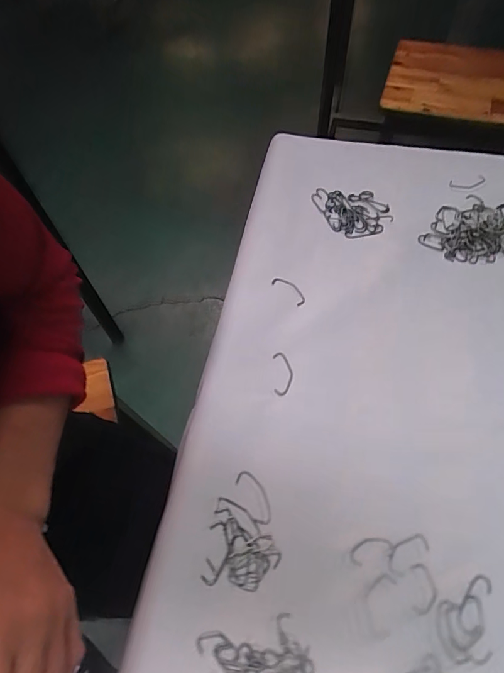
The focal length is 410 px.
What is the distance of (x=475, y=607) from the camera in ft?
1.01

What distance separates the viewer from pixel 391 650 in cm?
29.6

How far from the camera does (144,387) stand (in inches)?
50.60

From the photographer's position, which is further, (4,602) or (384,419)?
(384,419)

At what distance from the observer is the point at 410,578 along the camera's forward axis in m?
0.32

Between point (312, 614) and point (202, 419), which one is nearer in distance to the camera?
point (312, 614)

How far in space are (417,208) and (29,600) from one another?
1.717 feet

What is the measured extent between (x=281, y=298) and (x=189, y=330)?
91.8cm

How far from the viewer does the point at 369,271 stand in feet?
1.57

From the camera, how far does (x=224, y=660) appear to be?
0.29 m

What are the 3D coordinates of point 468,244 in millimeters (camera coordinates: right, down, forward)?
(249, -105, 472)

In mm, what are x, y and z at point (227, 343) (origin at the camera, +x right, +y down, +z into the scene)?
(-25, 7, 418)

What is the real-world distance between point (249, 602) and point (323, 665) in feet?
0.21

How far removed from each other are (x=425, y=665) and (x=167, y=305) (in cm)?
118.0

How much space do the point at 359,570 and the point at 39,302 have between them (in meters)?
0.32

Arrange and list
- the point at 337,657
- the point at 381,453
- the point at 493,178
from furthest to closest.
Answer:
1. the point at 493,178
2. the point at 381,453
3. the point at 337,657

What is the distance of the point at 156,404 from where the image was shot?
1.27 metres

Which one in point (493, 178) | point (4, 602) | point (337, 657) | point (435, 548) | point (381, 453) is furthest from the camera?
point (493, 178)

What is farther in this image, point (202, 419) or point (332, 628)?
point (202, 419)

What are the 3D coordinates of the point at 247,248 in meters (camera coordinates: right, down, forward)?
(-0.005, -0.101, 0.470)

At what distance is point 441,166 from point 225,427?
0.44 metres

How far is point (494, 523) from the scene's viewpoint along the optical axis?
334mm

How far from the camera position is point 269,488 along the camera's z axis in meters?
0.35
